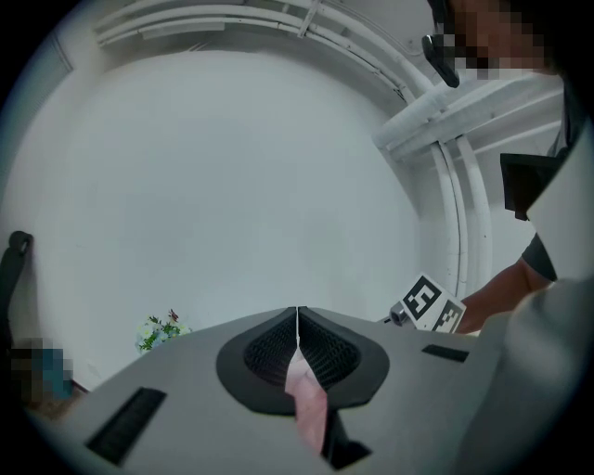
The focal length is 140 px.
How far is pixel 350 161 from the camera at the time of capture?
687mm

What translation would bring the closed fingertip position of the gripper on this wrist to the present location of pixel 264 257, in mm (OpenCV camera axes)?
(-123, 13, 382)

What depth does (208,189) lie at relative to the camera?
44.3cm

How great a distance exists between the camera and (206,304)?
1.329 feet

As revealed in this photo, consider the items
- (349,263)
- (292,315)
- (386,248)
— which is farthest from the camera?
(386,248)

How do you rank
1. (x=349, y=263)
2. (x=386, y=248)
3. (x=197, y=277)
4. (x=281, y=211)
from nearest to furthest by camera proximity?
1. (x=197, y=277)
2. (x=281, y=211)
3. (x=349, y=263)
4. (x=386, y=248)

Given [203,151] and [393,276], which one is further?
[393,276]

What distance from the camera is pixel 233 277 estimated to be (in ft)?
1.465

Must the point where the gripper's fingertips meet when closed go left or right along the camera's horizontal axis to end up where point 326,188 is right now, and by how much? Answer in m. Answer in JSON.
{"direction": "right", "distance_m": 0.124}

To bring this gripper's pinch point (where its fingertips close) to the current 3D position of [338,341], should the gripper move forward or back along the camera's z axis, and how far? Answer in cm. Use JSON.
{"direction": "back", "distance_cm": 4.4}

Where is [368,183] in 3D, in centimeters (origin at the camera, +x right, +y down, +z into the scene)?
(40.1, -31.6, 71.8)

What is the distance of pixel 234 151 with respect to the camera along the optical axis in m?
0.483

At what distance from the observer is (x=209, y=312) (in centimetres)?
40.5

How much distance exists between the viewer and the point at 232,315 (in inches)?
16.93

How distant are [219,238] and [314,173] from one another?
47.5 centimetres

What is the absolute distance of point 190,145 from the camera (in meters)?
0.423

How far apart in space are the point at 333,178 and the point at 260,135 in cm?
38.8

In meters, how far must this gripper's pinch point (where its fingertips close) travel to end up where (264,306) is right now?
0.429

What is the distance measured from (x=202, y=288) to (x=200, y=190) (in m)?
0.345

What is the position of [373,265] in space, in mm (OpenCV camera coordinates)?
(397, 141, 674)

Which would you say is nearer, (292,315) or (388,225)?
(292,315)

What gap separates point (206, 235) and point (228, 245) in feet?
0.278

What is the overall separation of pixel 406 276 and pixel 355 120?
1140 mm

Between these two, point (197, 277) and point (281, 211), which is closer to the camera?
point (197, 277)

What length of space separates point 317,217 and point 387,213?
1.611 feet

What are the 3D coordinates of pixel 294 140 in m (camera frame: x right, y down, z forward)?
(-0.012, -0.462, 0.581)

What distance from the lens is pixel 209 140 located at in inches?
17.73
